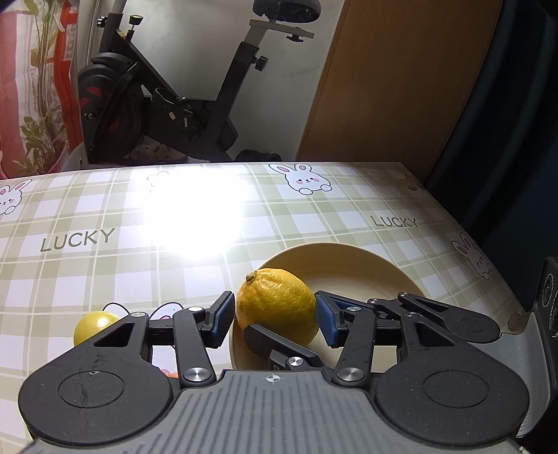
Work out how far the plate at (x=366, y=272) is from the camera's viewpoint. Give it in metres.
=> 0.248
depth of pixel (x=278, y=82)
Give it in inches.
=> 40.7
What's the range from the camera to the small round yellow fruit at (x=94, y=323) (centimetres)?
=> 13.0
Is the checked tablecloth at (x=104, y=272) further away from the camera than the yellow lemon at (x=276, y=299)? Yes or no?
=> Yes.
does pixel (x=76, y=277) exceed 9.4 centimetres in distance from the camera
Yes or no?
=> Yes.
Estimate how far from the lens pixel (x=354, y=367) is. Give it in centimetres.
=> 6.0
